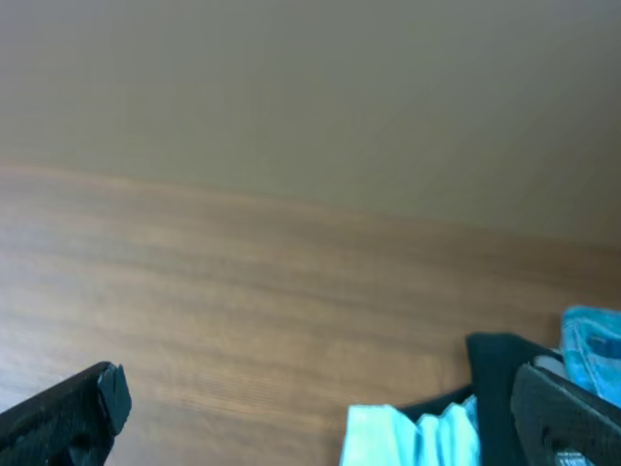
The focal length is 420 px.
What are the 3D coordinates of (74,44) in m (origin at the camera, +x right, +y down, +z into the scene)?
(-0.319, -0.256, 0.571)

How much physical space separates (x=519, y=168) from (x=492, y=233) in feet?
0.317

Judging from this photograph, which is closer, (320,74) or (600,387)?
(600,387)

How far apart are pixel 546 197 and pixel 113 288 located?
0.543 meters

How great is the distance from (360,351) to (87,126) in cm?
52.6

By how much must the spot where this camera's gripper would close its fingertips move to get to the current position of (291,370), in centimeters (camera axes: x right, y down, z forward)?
(-1.7, 7.5, 24.0)

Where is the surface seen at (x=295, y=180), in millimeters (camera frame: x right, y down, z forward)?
(-21, -76, 610)

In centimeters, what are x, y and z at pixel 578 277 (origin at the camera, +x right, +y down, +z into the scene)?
(32.7, 5.4, 49.9)

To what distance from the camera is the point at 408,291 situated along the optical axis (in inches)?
17.49

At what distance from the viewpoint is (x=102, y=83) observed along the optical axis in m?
0.590

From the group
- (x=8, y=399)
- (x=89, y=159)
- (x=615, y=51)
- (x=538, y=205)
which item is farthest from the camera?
(x=89, y=159)

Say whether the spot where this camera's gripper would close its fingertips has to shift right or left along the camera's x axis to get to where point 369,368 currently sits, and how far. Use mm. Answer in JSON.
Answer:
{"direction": "right", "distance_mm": 46}

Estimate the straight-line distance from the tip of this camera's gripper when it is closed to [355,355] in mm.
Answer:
271

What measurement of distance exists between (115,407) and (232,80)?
1.727 feet

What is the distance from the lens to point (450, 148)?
55.0cm

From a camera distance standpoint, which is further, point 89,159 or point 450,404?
point 89,159

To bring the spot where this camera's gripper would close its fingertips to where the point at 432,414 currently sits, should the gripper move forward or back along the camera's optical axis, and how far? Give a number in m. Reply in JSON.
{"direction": "forward", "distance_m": 0.205}

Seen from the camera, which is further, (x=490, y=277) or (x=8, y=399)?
(x=490, y=277)

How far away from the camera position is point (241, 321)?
1.252 ft

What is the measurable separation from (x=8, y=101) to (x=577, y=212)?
834 mm

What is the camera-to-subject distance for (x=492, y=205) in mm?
577

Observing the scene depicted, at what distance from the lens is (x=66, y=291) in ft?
1.312

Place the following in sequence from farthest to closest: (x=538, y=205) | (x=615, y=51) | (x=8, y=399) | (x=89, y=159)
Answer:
(x=89, y=159) > (x=538, y=205) > (x=615, y=51) > (x=8, y=399)

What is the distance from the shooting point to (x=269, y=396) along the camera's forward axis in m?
0.310

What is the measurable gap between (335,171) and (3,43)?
0.495 metres

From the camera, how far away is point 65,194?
587 millimetres

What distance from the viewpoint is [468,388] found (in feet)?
1.072
